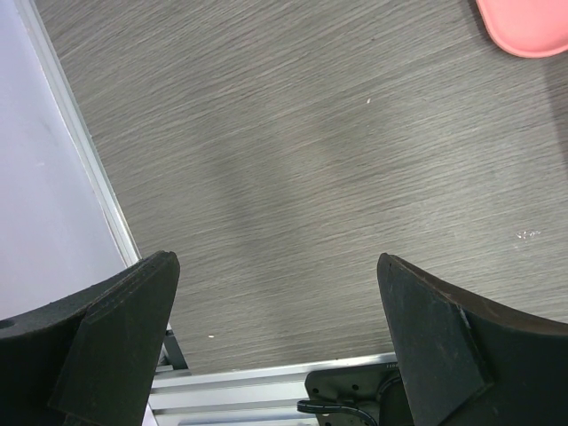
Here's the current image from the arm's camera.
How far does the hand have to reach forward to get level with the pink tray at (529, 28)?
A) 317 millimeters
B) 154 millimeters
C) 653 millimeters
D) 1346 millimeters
B
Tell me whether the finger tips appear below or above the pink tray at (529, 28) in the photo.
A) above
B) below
B
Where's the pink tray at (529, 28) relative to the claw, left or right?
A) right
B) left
A
